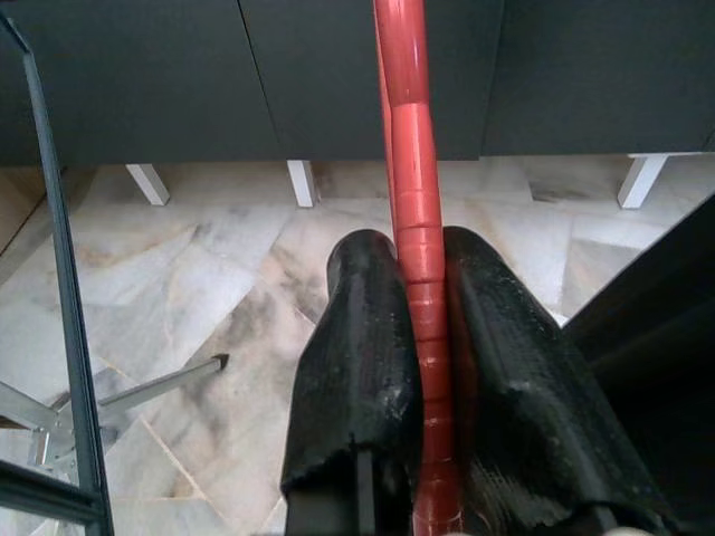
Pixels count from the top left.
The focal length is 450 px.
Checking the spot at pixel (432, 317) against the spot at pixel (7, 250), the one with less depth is the spot at pixel (432, 317).
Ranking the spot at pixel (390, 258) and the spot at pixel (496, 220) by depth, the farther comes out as the spot at pixel (496, 220).
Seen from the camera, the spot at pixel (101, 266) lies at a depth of one hundred thirteen centimetres.
